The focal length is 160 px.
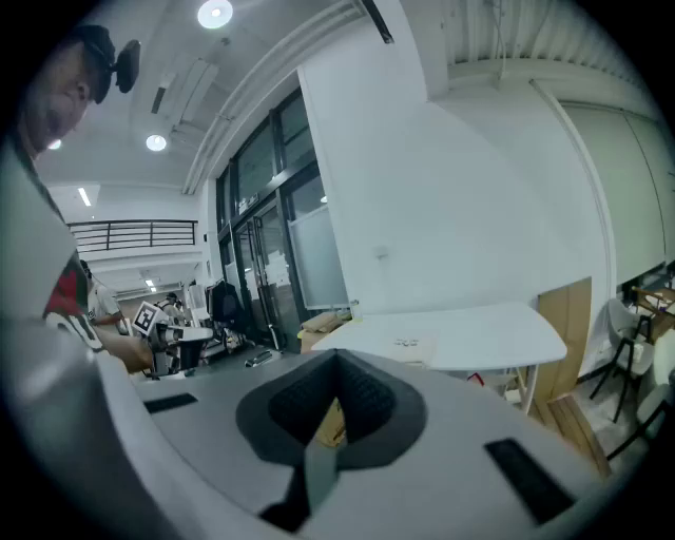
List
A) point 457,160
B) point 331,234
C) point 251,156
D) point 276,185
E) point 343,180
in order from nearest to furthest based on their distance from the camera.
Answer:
point 457,160, point 343,180, point 331,234, point 276,185, point 251,156

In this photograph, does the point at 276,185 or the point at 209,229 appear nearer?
the point at 276,185

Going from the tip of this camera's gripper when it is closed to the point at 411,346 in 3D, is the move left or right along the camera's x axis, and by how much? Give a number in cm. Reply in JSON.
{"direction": "right", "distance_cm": 32.5}

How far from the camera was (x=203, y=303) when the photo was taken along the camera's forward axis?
4.099 m

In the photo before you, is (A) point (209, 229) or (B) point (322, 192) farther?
(A) point (209, 229)

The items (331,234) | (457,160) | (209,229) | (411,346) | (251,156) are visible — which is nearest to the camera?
(411,346)

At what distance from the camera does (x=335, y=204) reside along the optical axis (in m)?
1.403

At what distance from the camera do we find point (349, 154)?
127.1cm

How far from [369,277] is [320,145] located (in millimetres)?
1474

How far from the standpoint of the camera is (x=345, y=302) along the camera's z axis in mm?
1883

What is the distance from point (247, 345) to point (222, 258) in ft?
8.451

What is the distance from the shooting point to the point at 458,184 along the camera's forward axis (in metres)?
0.873

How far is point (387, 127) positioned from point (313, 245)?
1.542 m

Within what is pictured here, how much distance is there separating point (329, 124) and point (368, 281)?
1.676 metres

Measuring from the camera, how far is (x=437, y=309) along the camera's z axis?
3.427 feet

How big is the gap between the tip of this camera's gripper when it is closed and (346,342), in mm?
867

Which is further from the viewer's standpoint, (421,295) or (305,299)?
(305,299)

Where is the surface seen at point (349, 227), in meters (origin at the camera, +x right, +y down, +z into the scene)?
(0.088, -0.376, 1.359)

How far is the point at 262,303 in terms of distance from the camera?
2.758 metres

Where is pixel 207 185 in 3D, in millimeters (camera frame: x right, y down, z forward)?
(-4172, -2687, 3784)

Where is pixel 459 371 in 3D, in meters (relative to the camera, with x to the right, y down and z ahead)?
(0.403, 0.343, 0.404)

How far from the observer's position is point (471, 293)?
906mm

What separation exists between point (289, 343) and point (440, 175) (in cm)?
302.9

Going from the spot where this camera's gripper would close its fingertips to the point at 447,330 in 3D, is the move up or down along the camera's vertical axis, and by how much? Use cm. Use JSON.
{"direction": "down", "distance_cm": 24.9}

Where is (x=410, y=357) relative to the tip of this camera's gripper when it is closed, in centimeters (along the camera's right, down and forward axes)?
(28.8, 29.0, 44.4)

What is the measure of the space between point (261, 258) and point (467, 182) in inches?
119.04

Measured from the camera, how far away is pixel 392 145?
1.062 m
